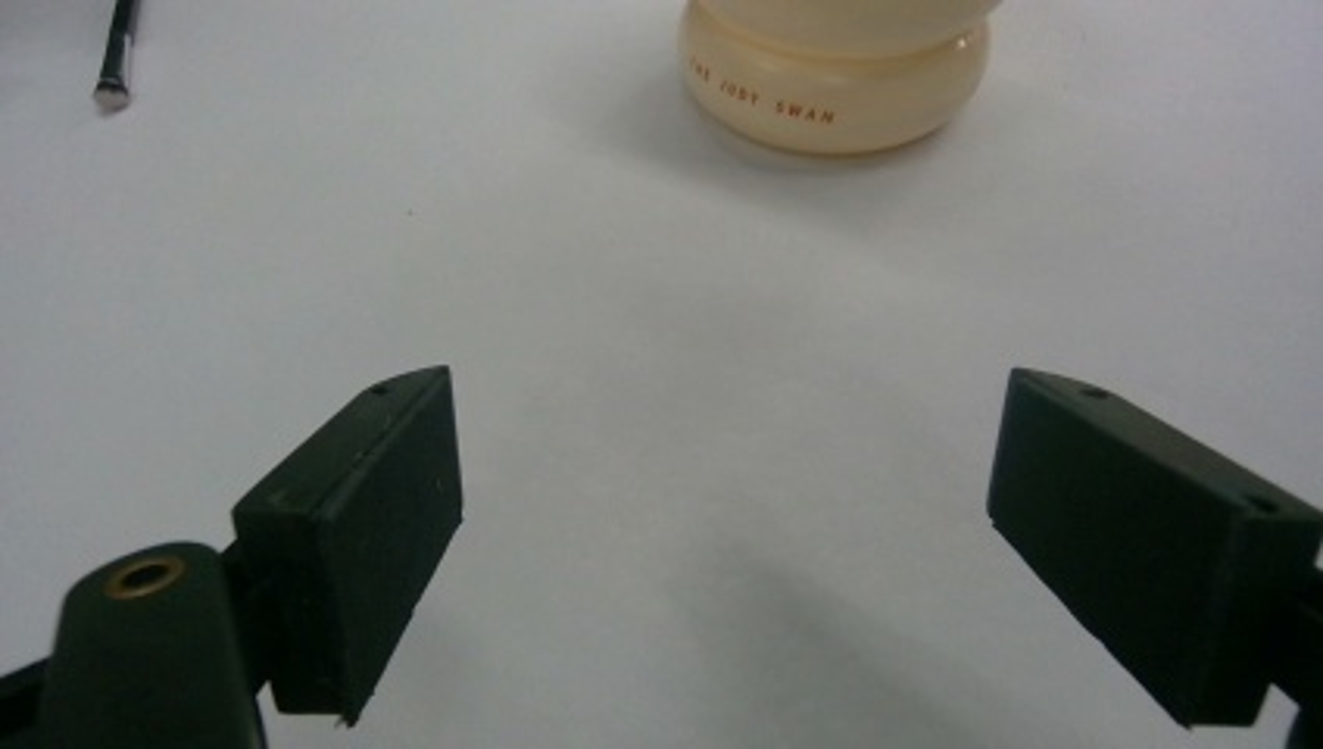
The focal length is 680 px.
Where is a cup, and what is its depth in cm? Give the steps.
Position in the image: (840, 76)
Edges: (688, 78), (981, 78)
Span in the image = 981 - 688 = 293 px
Real span ≈ 9.0 cm
Distance from the camera = focal length × real span / span in the image = 680 × 9.0 / 293 = 20.9 cm
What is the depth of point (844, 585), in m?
0.138
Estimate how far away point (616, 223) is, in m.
0.205
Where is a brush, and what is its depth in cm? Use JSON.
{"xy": [113, 51], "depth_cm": 27.3}
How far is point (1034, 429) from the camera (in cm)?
8.9
